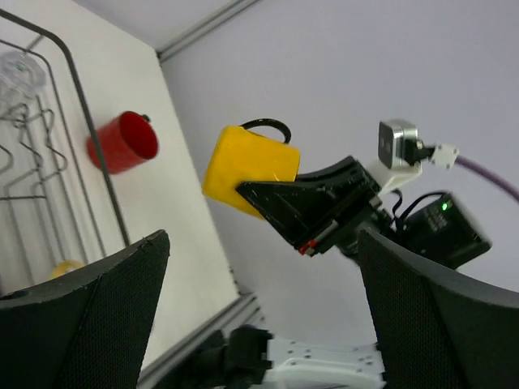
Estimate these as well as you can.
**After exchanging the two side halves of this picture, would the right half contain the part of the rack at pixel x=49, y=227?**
yes

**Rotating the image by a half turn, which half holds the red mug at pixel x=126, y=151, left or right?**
right

